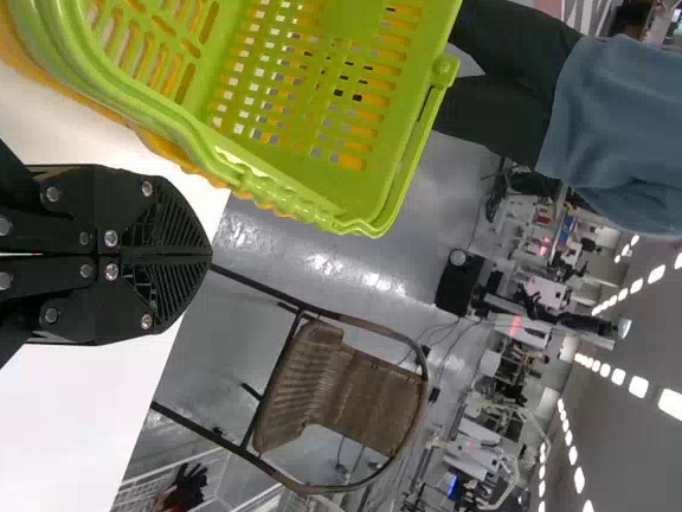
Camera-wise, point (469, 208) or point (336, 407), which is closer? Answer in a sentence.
In this photo, of point (469, 208) and point (336, 407), the one closer to the camera is point (336, 407).
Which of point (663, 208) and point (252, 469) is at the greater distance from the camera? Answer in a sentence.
Measured from the camera, the farther of point (663, 208) and point (252, 469) is point (252, 469).
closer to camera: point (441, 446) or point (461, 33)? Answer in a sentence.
Of point (461, 33) and point (441, 446), the one nearer the lens is point (461, 33).
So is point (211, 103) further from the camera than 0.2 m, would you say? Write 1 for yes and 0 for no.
1
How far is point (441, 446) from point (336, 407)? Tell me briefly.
The distance from point (441, 446) to point (336, 407) is 6.12 m.
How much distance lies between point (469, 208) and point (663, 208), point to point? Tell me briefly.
distance from point (469, 208) to point (663, 208) is roughly 3.32 m
